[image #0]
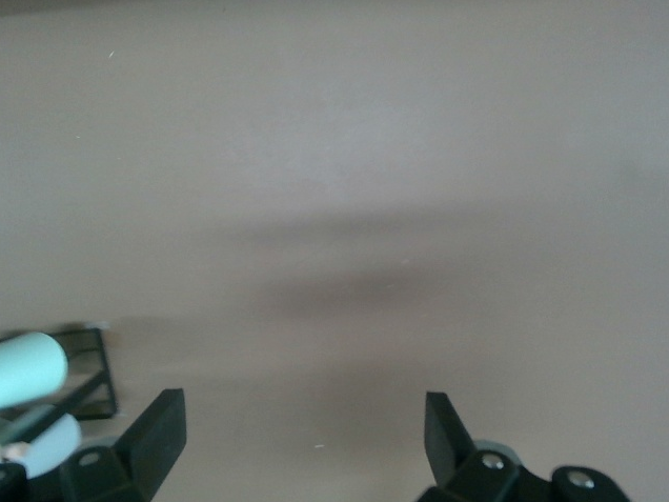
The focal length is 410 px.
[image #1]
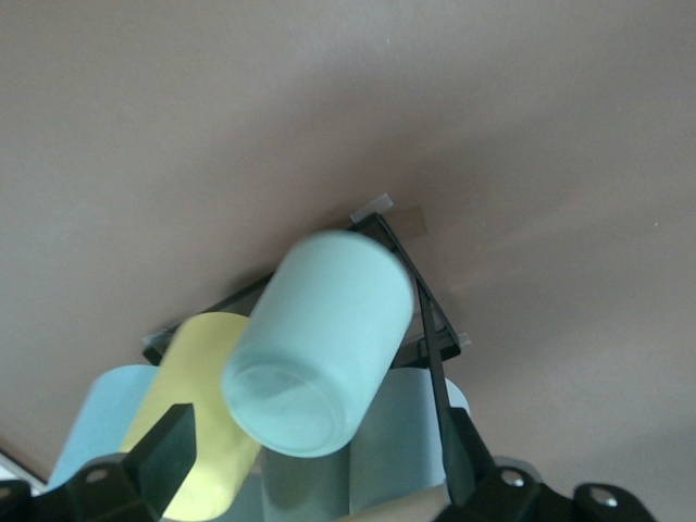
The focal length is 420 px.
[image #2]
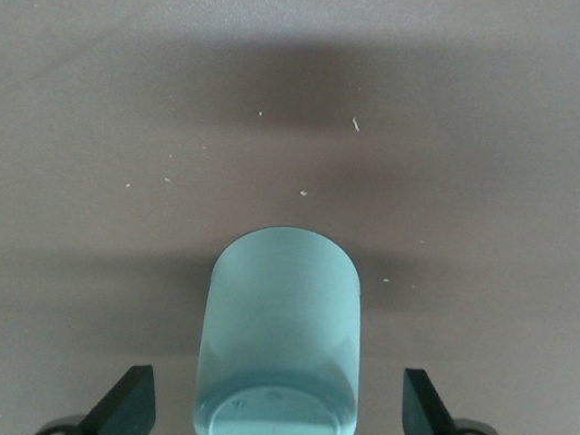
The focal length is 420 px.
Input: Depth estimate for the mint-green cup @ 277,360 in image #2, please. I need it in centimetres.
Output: About 13.2 centimetres
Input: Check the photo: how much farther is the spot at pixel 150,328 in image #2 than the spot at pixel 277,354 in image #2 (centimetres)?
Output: About 9.3 centimetres
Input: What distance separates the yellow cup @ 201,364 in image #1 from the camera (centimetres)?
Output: About 20.7 centimetres
